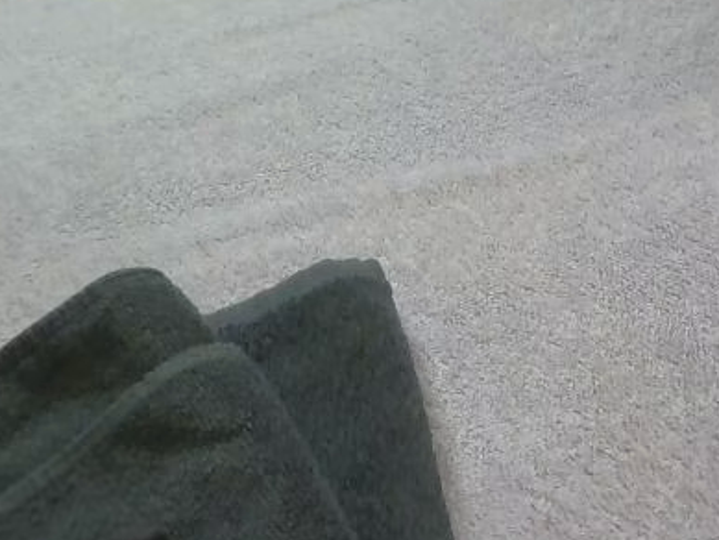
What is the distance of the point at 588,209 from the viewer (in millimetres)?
363

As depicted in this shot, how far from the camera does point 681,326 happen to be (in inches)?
12.65

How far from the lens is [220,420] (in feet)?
0.935

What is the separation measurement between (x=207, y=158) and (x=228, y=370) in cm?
14.8

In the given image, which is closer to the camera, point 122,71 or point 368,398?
point 368,398

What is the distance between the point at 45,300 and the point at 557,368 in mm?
174

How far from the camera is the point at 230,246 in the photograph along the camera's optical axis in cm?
38.4

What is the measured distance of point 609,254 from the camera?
0.347 meters

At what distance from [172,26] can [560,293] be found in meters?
0.231

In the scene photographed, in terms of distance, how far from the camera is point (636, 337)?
322 millimetres

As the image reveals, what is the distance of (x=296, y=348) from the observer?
1.026 ft

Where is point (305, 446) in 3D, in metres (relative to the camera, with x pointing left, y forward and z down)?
(0.014, 0.284, 0.045)

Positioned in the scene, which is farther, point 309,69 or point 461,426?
point 309,69

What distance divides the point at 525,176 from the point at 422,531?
147 millimetres

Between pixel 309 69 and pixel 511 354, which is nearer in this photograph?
pixel 511 354

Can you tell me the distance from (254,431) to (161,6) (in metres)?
0.274

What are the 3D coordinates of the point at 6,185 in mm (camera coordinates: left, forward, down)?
(132, 432, -31)

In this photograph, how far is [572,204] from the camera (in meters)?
0.366

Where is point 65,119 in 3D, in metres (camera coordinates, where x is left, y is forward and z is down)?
(0.116, 0.455, -0.059)

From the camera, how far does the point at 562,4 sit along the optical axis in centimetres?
44.4

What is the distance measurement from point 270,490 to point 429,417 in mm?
61
